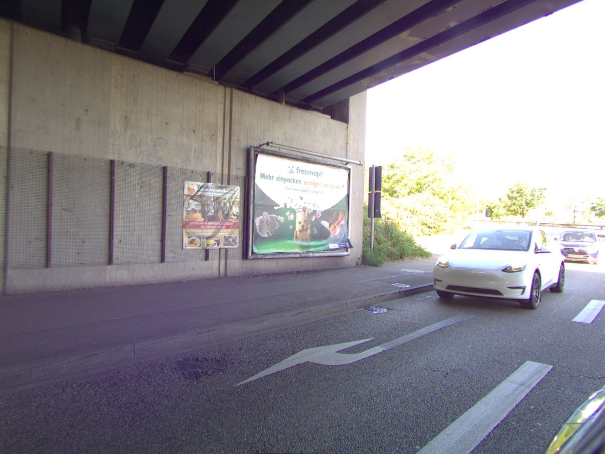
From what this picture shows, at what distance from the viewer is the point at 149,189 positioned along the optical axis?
7764 mm

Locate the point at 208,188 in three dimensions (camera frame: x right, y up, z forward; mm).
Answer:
(-2177, 848, 8628)

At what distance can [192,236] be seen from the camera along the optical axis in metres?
8.44

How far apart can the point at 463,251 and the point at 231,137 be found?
5.98 metres

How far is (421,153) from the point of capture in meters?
60.1

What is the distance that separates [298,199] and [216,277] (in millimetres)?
3182

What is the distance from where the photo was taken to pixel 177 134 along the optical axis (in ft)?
26.7

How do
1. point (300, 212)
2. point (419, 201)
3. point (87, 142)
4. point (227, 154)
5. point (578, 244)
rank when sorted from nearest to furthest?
point (87, 142) < point (227, 154) < point (300, 212) < point (578, 244) < point (419, 201)

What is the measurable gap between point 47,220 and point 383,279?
24.5 ft

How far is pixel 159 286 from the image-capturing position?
7.37m

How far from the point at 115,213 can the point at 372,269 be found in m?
7.31

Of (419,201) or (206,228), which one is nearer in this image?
(206,228)

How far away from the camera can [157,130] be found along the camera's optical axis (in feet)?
25.8

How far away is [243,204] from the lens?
368 inches

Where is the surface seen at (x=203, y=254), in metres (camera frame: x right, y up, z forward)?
(-2.30, -0.61, 8.62)

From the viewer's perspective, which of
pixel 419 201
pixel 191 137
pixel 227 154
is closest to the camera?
pixel 191 137

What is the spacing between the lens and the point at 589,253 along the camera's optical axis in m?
18.2

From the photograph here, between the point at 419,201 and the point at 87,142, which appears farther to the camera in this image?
the point at 419,201

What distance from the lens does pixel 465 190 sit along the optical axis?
6077cm

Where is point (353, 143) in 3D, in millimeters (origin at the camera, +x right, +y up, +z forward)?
(1649, 2573, 12164)

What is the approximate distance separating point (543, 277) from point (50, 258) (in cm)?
935

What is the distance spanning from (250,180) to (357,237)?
15.0 ft

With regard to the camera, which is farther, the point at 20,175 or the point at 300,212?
the point at 300,212
